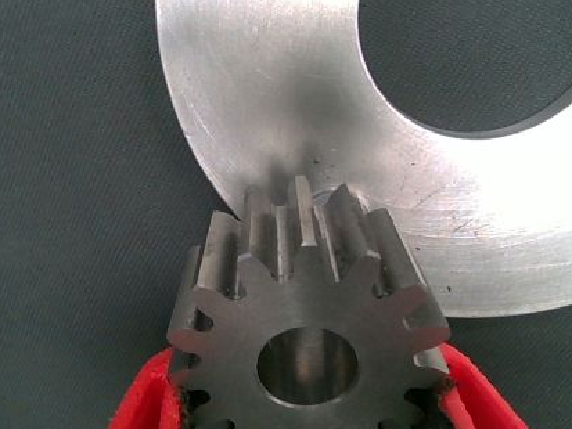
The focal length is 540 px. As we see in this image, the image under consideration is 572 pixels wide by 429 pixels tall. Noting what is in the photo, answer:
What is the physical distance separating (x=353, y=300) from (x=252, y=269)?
0.015 metres

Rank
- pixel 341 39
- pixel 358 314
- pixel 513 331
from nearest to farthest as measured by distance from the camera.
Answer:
1. pixel 358 314
2. pixel 341 39
3. pixel 513 331

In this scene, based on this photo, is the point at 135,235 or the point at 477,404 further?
the point at 135,235

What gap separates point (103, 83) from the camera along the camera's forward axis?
12.5 centimetres

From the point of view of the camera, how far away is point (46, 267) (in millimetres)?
143

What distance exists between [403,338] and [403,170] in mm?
52

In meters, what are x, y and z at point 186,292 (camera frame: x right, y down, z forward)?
(-0.016, 0.012, 0.082)

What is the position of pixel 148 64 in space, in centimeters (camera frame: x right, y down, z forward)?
(-3.2, -3.5, 12.2)

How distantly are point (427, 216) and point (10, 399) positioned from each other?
0.447 feet

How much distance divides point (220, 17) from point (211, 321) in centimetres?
6.7

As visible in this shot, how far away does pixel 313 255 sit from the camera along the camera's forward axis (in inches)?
2.86

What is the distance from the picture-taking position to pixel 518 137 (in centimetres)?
11.6

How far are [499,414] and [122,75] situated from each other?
103 mm

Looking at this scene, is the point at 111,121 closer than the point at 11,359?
Yes

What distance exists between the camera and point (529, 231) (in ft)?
0.403

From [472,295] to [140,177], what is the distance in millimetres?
85

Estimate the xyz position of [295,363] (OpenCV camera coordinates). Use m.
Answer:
(0.001, 0.024, 0.086)

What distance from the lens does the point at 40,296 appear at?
0.147m

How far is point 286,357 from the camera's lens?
86 millimetres

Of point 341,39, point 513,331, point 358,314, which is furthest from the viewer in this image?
point 513,331

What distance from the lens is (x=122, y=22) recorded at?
4.70 inches

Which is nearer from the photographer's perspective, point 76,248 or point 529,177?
point 529,177

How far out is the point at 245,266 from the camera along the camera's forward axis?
7.3 centimetres
